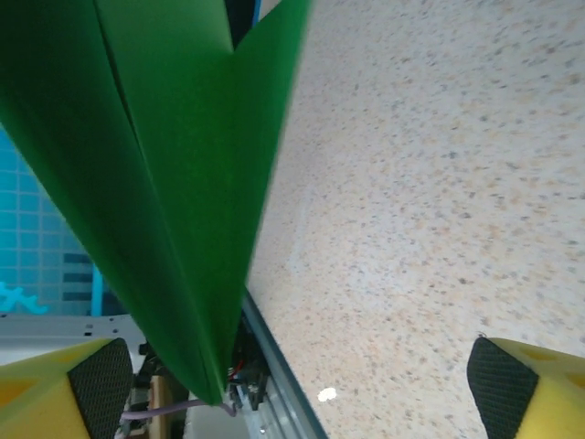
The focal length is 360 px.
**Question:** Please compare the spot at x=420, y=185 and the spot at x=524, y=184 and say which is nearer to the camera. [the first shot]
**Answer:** The spot at x=524, y=184.

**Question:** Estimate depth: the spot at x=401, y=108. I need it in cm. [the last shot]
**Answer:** 26.0 centimetres.

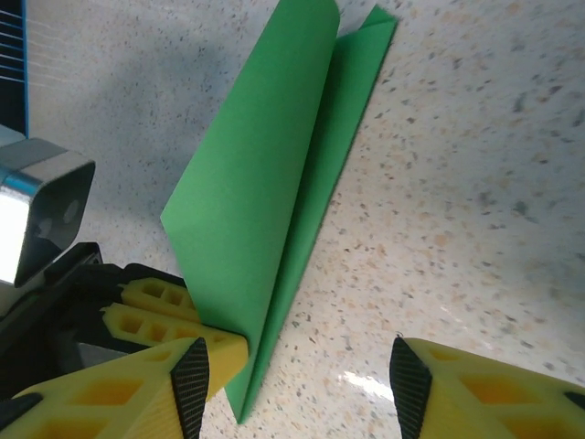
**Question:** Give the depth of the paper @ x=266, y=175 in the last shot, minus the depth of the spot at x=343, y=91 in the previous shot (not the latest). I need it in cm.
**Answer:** -20.7 centimetres.

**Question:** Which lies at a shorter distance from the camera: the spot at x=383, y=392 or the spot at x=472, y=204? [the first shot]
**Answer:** The spot at x=472, y=204.

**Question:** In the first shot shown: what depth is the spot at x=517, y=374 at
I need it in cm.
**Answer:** 7.4 centimetres.

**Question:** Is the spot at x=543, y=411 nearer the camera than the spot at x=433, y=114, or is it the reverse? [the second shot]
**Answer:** The spot at x=543, y=411.

